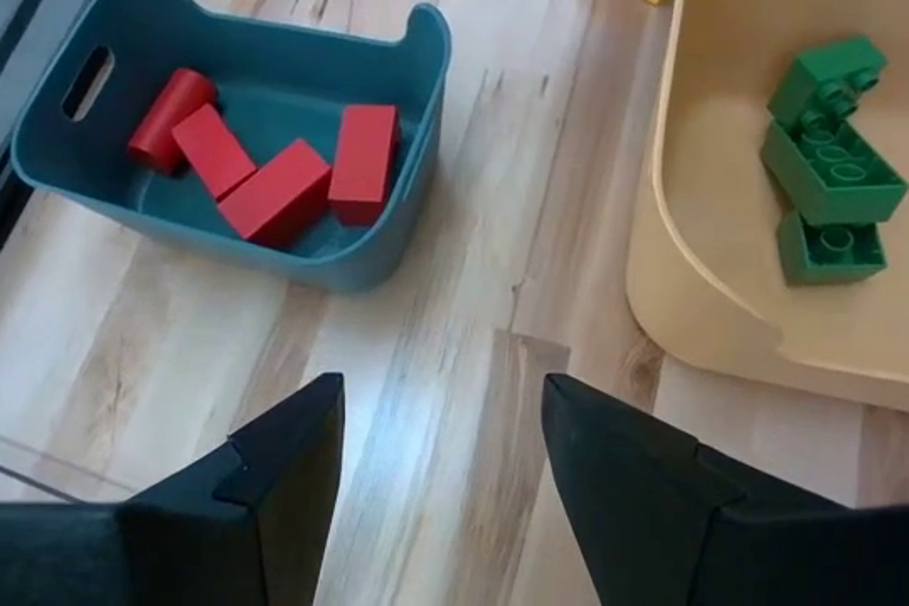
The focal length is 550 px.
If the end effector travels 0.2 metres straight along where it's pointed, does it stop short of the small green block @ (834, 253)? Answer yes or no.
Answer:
No.
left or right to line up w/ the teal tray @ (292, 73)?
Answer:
Left, as far as I can tell.
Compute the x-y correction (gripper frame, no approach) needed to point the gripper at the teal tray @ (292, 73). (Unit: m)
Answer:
Move 0.07 metres to the left and 0.08 metres up.
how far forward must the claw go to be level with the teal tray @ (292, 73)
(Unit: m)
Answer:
0.27 metres in the pointing direction.
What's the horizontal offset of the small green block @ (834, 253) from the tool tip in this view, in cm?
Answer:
Something like 19 centimetres to the right.
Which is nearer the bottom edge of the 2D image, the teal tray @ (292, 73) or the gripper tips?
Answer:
The gripper tips are nearer the bottom of the 2D image than the teal tray @ (292, 73).
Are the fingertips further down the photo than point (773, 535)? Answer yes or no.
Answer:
No.
